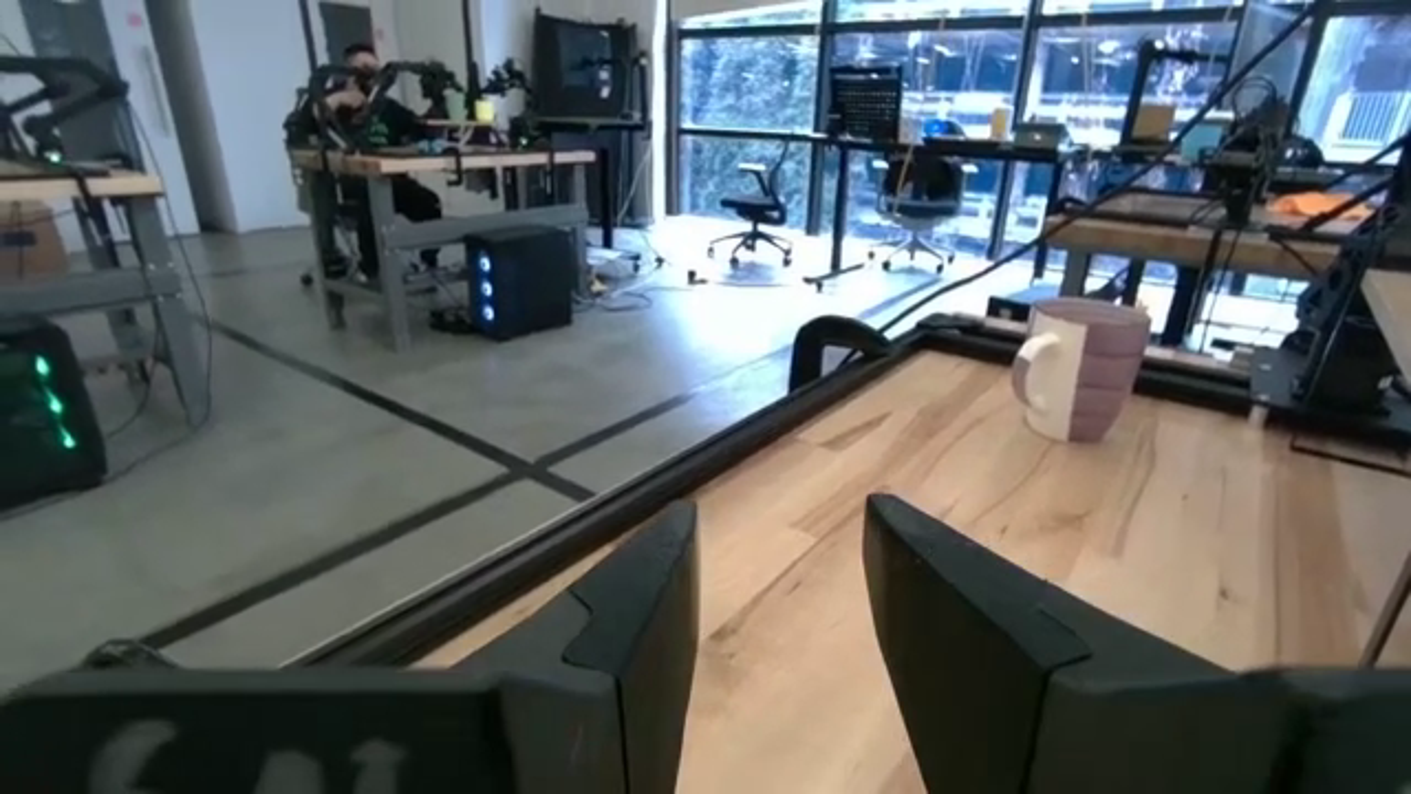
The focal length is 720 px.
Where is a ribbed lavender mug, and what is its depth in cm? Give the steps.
Position in the image: (1085, 349)
Opposite edges: (1051, 438), (1098, 302)
Apparent size = √((1098 − 1051)² + (438 − 302)²) = 144 px
True size ≈ 11.5 cm
Depth = focal length × true size ÷ apparent size = 720 × 11.5 ÷ 144 = 57.5 cm
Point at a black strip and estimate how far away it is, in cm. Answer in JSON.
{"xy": [336, 559], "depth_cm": 174.2}
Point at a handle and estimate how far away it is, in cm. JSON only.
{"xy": [1041, 345], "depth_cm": 54.9}
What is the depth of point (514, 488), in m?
2.064
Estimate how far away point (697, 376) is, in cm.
290.8
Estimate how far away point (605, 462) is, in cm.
220.7
